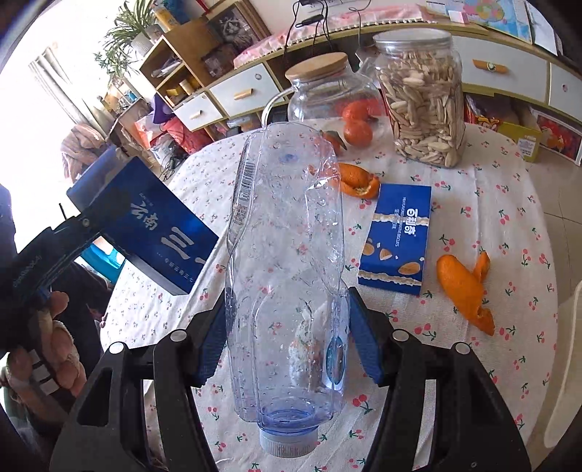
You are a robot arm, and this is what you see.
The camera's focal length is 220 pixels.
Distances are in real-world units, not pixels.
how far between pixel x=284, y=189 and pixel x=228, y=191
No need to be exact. Around 29 cm.
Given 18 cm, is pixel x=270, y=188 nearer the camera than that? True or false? true
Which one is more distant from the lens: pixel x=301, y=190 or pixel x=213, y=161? The farther one is pixel x=213, y=161.
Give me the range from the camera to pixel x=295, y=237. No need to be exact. Looks like 9 cm.
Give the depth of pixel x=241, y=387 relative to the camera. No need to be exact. Pixel x=241, y=387 sits about 7 cm away.
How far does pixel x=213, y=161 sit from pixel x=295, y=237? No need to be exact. Best guess: 45 cm.
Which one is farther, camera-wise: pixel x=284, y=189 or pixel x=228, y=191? It's pixel x=228, y=191.
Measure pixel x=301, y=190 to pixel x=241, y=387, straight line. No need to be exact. It comes to 9 cm.
